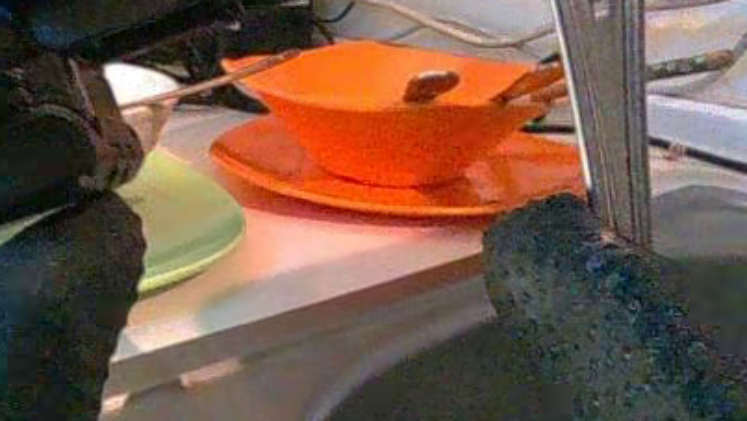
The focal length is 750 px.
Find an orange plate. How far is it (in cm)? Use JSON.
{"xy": [527, 167], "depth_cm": 40.1}
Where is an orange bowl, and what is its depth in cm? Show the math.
Position in the image: (453, 128)
Edges: (258, 95), (509, 134)
Apparent span = sqrt((509 - 258)^2 + (134 - 95)^2) = 254 px
Physical span: about 13.1 cm
Distance from the camera = focal length * physical span / apparent span = 750 * 13.1 / 254 = 38.7 cm
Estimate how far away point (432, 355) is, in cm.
27.0
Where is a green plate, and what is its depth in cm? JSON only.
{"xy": [193, 223], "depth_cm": 31.8}
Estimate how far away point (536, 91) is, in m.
0.365
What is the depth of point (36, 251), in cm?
8.6
